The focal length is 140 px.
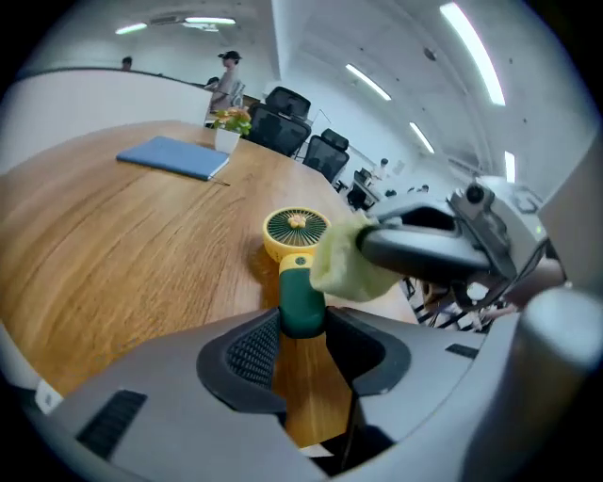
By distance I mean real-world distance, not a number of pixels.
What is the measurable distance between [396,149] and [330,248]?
6.506 m

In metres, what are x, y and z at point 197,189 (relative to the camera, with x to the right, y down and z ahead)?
(-0.164, -0.079, 0.191)

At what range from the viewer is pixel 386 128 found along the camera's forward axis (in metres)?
3.791

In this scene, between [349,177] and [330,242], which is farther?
[349,177]

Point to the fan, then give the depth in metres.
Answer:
[296,232], 0.146 metres

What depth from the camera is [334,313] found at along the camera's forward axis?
0.332ft

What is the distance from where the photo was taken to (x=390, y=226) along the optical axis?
8.8 centimetres

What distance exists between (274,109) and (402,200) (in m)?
1.200

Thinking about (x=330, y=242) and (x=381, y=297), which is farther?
(x=381, y=297)

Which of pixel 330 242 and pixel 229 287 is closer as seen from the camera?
pixel 330 242

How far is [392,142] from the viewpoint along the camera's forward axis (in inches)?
162.51

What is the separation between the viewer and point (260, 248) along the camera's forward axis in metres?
0.172

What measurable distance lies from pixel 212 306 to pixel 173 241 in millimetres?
80

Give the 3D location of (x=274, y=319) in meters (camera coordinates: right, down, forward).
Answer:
(-0.020, 0.060, 0.098)

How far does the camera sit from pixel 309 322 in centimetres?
10.3

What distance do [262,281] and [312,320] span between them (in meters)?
0.064

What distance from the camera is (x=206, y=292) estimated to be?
4.13 inches

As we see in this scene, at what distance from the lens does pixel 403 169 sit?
15.770ft
